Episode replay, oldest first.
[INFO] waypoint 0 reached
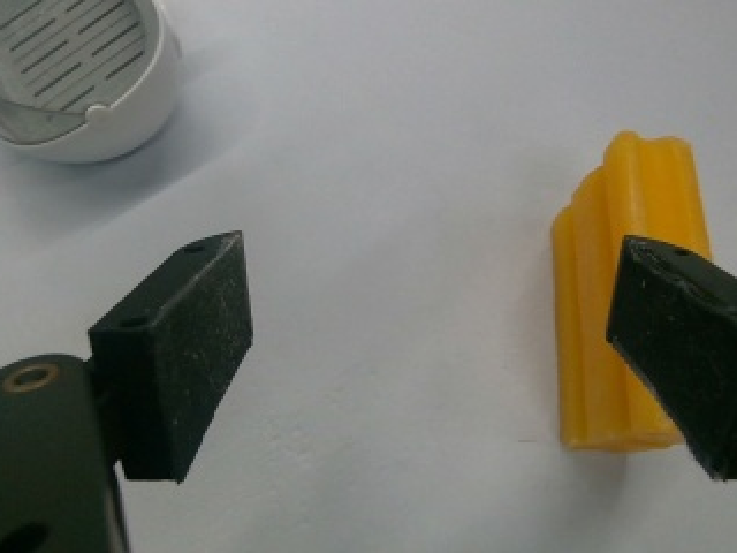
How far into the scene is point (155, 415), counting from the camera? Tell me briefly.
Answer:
Close to 7.5 cm.
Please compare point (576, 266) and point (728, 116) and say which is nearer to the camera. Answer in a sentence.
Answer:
Pretty sure it's point (576, 266).
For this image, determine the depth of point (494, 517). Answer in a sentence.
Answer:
The camera is 18.7 cm from point (494, 517).
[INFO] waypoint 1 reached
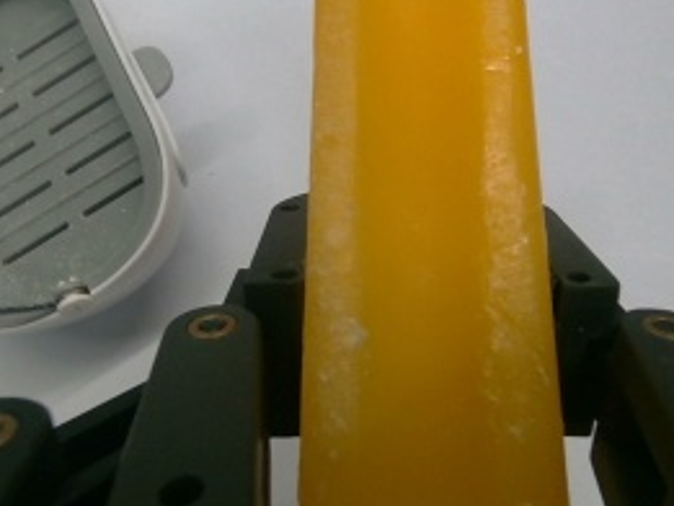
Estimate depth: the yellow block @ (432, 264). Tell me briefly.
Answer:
Looks like 7.4 cm.
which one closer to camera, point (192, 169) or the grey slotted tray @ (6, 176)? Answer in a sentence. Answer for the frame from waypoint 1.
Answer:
The grey slotted tray @ (6, 176) is closest.
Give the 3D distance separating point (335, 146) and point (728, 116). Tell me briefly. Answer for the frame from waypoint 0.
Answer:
Looks like 22.4 cm.
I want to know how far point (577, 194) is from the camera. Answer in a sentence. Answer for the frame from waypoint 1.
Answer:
I'd estimate 23.1 cm.
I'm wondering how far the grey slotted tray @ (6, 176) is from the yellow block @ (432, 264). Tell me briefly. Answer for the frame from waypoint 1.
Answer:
Close to 17.1 cm.
